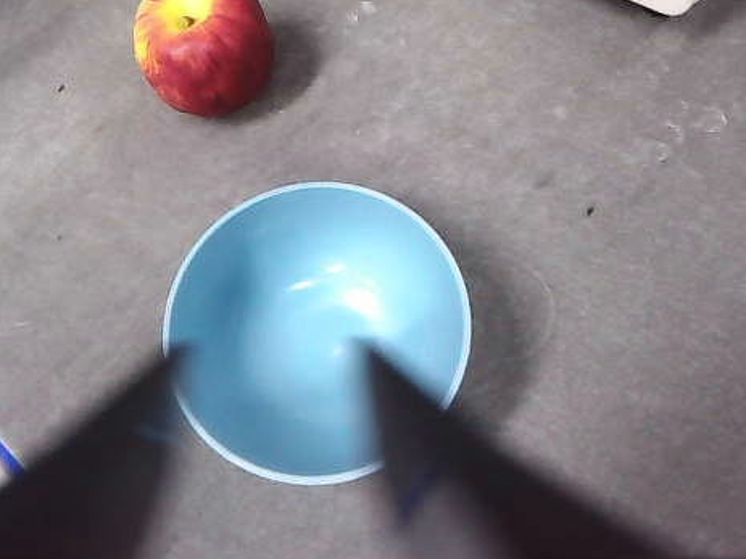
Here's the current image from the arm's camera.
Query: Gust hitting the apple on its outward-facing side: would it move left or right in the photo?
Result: right
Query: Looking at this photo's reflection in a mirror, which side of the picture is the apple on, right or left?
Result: right
